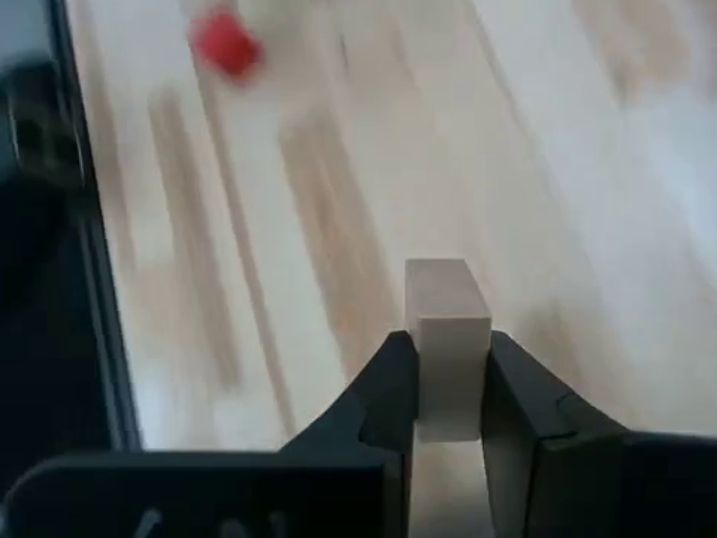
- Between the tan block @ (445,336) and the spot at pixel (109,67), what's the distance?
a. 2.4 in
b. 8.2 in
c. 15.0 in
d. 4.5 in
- c
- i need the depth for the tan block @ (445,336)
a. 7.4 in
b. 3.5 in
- b
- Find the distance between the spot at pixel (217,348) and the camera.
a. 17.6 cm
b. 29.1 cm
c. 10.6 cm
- b
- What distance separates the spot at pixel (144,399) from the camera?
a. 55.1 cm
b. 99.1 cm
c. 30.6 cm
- c
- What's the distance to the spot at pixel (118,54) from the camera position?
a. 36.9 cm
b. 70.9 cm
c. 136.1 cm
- a
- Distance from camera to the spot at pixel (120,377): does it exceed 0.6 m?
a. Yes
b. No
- b
